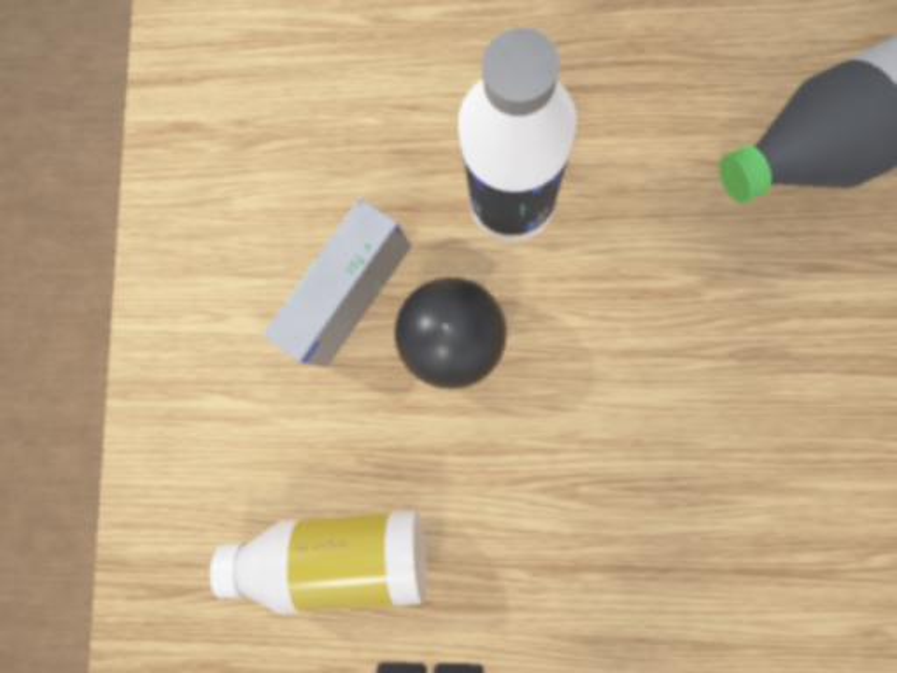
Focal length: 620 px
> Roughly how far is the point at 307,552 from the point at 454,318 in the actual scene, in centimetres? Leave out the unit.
15
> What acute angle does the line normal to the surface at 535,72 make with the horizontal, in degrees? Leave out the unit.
90
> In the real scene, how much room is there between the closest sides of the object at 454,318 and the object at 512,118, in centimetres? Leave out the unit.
4
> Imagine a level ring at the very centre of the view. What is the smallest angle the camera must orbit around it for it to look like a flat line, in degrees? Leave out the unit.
82
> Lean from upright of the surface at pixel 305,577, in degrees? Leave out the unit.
88
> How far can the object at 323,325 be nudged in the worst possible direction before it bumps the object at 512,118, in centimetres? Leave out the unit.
4
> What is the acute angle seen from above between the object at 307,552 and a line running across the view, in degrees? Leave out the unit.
5
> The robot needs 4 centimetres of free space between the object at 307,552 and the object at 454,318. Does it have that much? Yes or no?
Yes
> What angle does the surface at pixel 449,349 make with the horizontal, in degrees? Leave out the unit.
22
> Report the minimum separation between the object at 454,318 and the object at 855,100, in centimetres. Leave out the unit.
15
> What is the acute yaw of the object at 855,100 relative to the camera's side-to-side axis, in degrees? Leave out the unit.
25
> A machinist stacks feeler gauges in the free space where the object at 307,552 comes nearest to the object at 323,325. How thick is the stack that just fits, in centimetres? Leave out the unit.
9
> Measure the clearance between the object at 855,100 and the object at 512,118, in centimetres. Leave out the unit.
9
